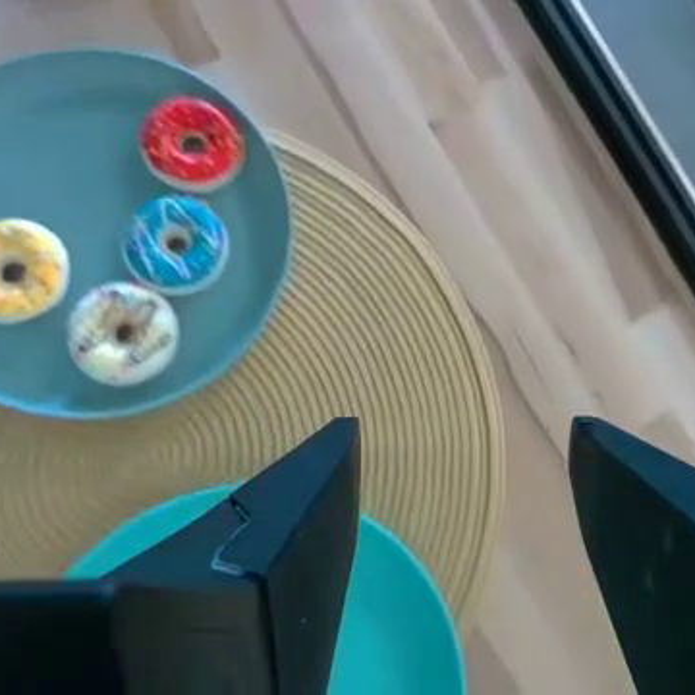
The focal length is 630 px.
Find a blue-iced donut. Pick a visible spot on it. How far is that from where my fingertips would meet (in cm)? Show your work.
Where the fingertips would meet: at (479, 452), depth ≈ 10.9 cm
Blue-iced donut: at (176, 250), depth ≈ 31.4 cm
Ahead = object depth − fingertip depth = 31.4 − 10.9 = 20.5 cm
Right of the fingertips ≈ -13.2 cm
Down from the fingertips ≈ -6.7 cm
Straight-line distance = √(ahead² + right² + down²) = √(20.5² + (-13.2)² + (-6.7)²) = 25.3 cm
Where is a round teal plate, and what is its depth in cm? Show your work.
Location: (22, 151)
Edge pixels: (82, 51), (82, 417)
Span in the image = 417 − 51 = 366 px
Actual span ≈ 18.5 cm
Depth = focal length × actual span ÷ span in the image = 630 × 18.5 ÷ 366 = 31.8 cm
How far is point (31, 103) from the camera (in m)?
0.317
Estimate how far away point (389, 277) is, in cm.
34.6
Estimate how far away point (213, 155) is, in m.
0.316
